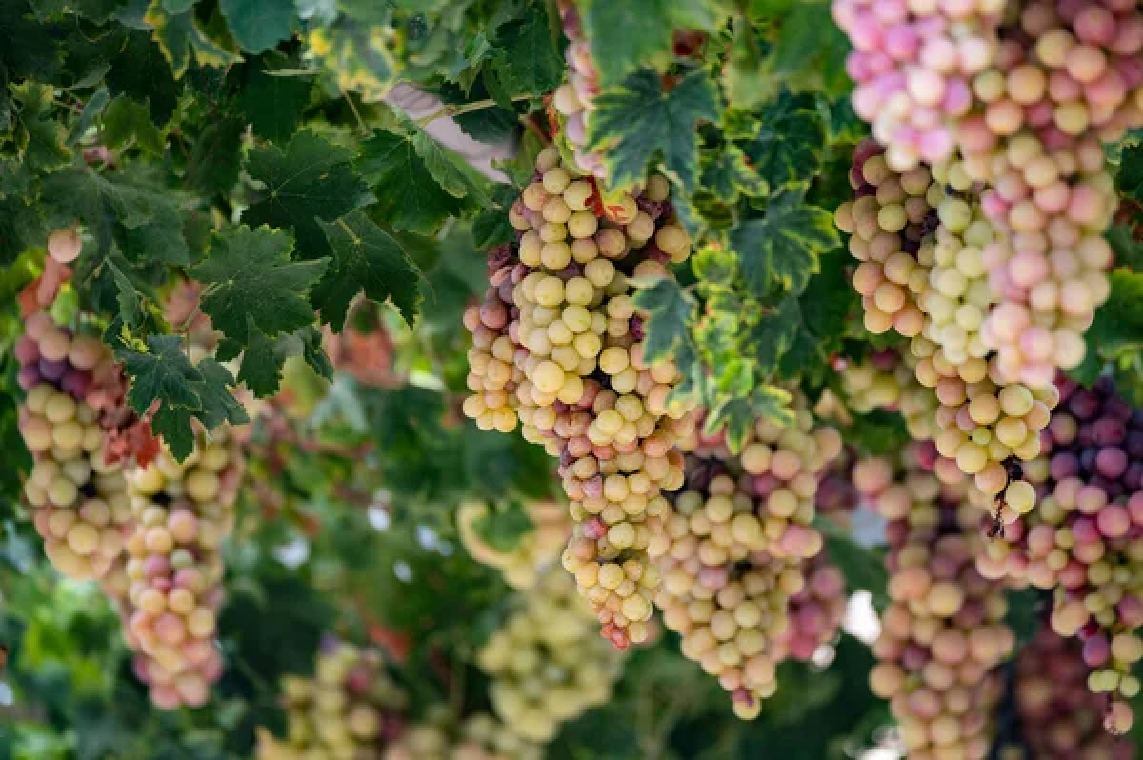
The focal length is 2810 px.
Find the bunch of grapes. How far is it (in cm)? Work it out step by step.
Pixel: (587, 372)
Edge pixels: (553, 147), (621, 646)
Size in the image = √((621 - 553)² + (646 - 147)²) = 504 px
Physical size ≈ 26.9 cm
Distance from the camera = focal length × physical size / size in the image = 2810 × 26.9 / 504 = 150.0 cm
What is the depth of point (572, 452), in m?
1.496
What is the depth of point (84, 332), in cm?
184.5
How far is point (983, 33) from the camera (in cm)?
127.4
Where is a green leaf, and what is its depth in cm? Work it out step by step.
Pixel: (256, 282)
Edge pixels: (202, 261), (313, 311)
Size in the image = √((313 - 202)² + (311 - 261)²) = 122 px
Physical size ≈ 7.1 cm
Distance from the camera = focal length × physical size / size in the image = 2810 × 7.1 / 122 = 163.5 cm
